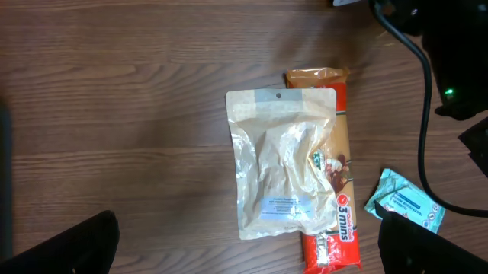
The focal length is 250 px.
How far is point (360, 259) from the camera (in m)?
0.394
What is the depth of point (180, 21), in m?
0.368
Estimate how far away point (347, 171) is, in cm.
37.5
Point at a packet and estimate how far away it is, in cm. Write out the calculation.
Pixel: (282, 119)
Opposite edges: (279, 89), (291, 231)
Size in pixels = sqrt((291 - 279)**2 + (231 - 89)**2) = 143 px
Actual size ~ 21.6 cm
Distance from the camera = focal length * actual size / size in pixels = 250 * 21.6 / 143 = 37.8 cm
